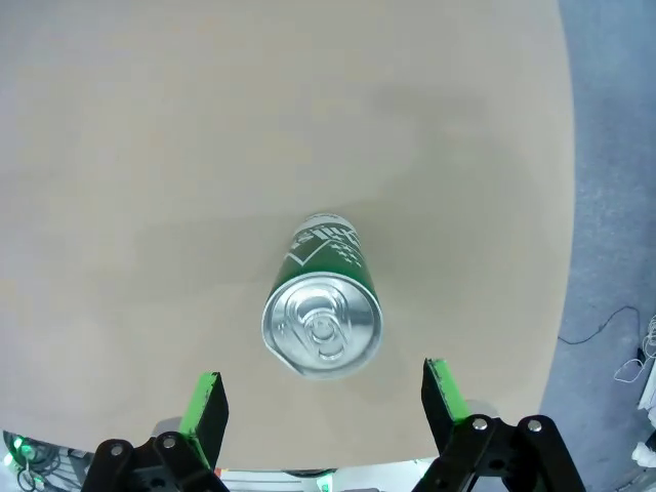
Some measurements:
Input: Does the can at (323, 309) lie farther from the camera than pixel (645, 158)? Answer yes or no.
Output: no
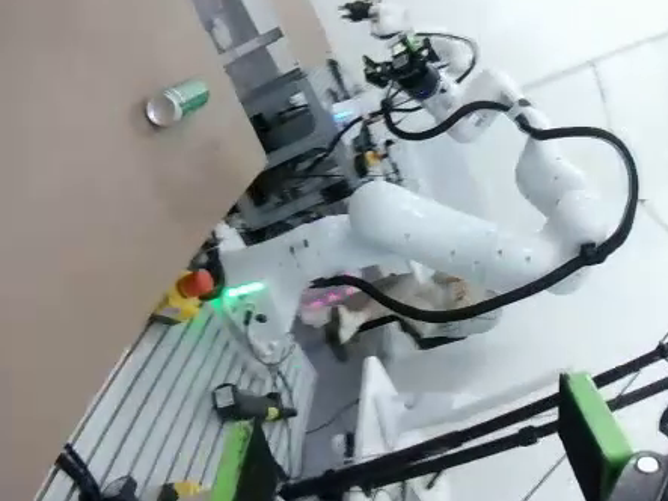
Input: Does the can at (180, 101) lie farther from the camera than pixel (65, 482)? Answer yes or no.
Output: yes
